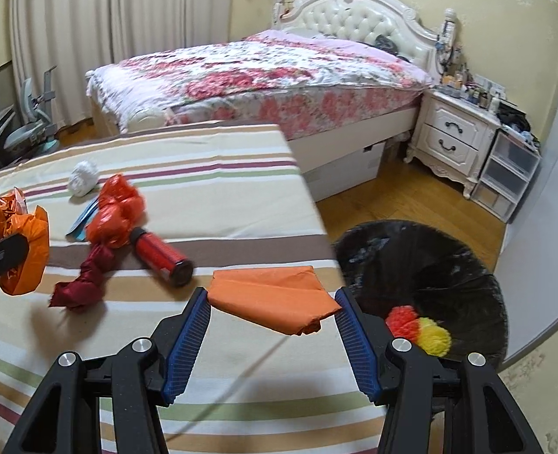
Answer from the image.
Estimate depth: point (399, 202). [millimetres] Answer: about 1350 mm
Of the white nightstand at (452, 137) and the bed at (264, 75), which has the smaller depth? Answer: the bed
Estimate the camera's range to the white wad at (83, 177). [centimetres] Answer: about 25.8 cm
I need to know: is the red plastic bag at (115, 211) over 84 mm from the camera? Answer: yes
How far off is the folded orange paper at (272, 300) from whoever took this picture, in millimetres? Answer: about 108 mm
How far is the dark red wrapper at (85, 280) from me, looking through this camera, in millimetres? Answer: about 166 mm
